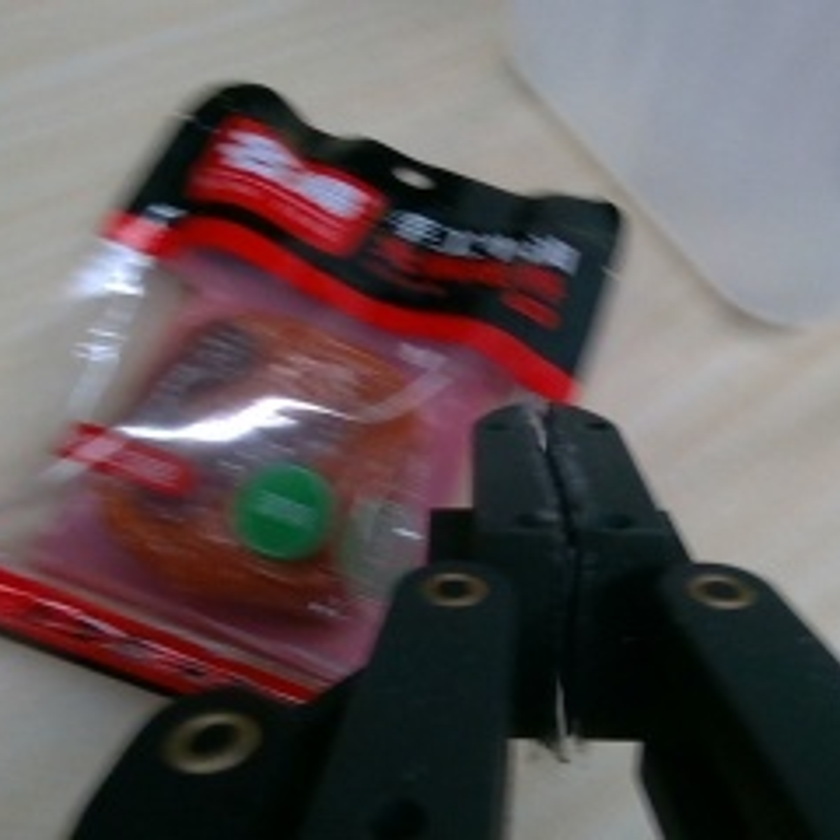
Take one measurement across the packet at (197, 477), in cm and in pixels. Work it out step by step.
Actual size ≈ 13.7 cm
Endpoints: (64, 652), (435, 168)
Size in pixels = √((435 − 64)² + (652 − 168)²) = 610 px
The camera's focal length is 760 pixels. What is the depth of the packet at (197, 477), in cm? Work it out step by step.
Depth = focal length × actual size ÷ size in pixels = 760 × 13.7 ÷ 610 = 17.1 cm
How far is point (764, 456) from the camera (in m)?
0.184
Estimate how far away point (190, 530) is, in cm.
14.8
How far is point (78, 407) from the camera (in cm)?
17.1
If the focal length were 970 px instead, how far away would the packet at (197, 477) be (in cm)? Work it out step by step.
Depth = focal length × actual size ÷ size in pixels = 970 × 13.7 ÷ 610 = 21.8 cm
